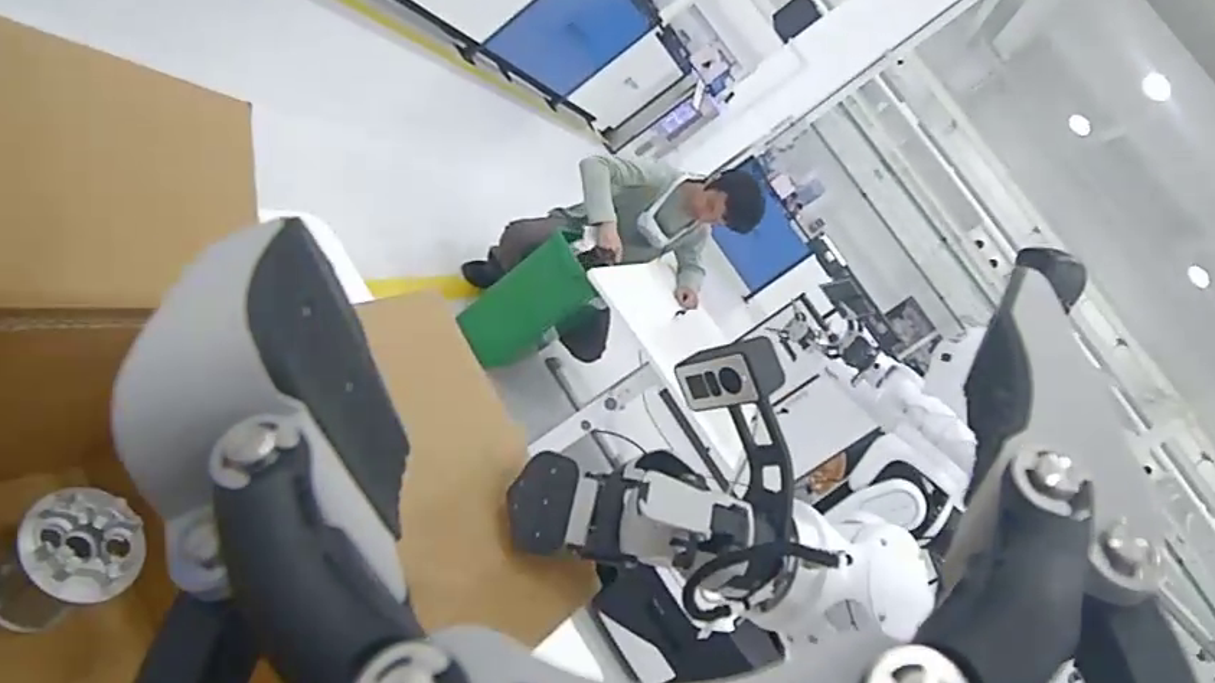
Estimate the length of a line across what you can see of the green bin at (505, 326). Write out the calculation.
Physical size ≈ 22.5 cm
Opposite edges: (503, 277), (549, 331)
Apparent size = √((549 - 503)² + (331 - 277)²) = 71 px
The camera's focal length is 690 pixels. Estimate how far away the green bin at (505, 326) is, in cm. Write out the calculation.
Depth = focal length × physical size / apparent size = 690 × 22.5 / 71 = 218.7 cm
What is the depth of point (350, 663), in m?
0.07
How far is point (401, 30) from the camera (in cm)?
360.6
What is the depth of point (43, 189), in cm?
27.1
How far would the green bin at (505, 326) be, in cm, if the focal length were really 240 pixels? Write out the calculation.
Depth = focal length × physical size / apparent size = 240 × 22.5 / 71 = 76.1 cm
